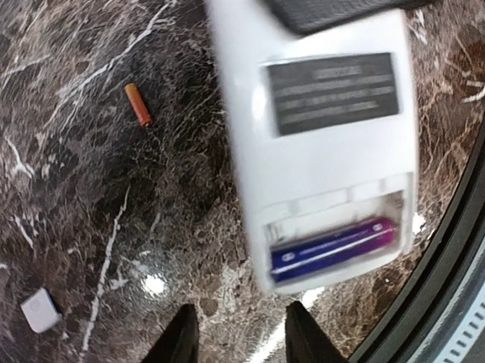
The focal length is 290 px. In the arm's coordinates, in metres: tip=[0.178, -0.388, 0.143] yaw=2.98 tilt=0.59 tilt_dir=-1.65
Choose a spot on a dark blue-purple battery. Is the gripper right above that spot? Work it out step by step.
Dark blue-purple battery: at (304, 258)
Where the gripper would land: (250, 258)
Gap right in the picture ~ 0.018 m
Gap up in the picture ~ 0.023 m
Picture right, in the arm's axes = (cos(yaw), sin(yaw)) = (cos(2.98), sin(2.98)) = (-0.987, 0.161)
Picture up, in the arm's axes = (-sin(yaw), cos(yaw)) = (-0.161, -0.987)
Move = gap right * picture right + gap up * picture up = 0.018 * (-0.987, 0.161) + 0.023 * (-0.161, -0.987) = (-0.021, -0.020) m
Goal = tip + move = (0.178, -0.388) + (-0.021, -0.020) = (0.157, -0.408) m
Length of the move = sqrt((-0.021)**2 + (-0.020)**2) = 0.029 m
Lined up (within 0.02 m)? 0.029 >= 0.02, so no
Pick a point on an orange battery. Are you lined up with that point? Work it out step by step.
Orange battery: at (131, 89)
Where the gripper would land: (250, 258)
Gap right in the picture ~ -0.101 m
Gap up in the picture ~ 0.141 m
Picture right, in the arm's axes = (cos(yaw), sin(yaw)) = (cos(2.98), sin(2.98)) = (-0.987, 0.161)
Picture up, in the arm's axes = (-sin(yaw), cos(yaw)) = (-0.161, -0.987)
Move = gap right * picture right + gap up * picture up = -0.101 * (-0.987, 0.161) + 0.141 * (-0.161, -0.987) = (0.077, -0.155) m
Goal = tip + move = (0.178, -0.388) + (0.077, -0.155) = (0.255, -0.543) m
Length of the move = sqrt(0.077**2 + (-0.155)**2) = 0.173 m
Lined up (within 0.02 m)? 0.173 >= 0.02, so no
